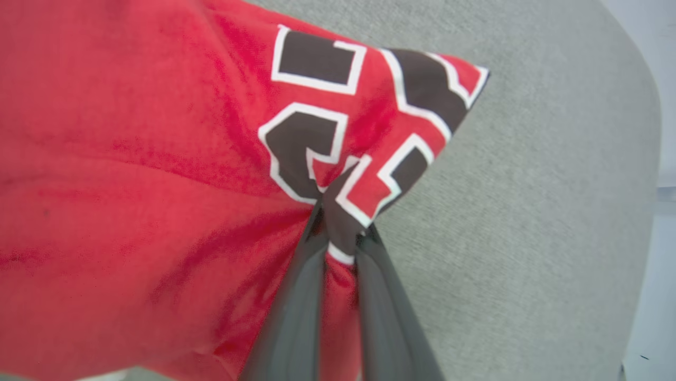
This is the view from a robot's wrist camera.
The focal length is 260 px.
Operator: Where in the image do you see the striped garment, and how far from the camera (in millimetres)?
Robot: can't see any striped garment
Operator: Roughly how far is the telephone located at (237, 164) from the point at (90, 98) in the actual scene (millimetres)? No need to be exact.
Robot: not in the image
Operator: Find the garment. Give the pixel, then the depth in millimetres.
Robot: (132, 174), 93 mm
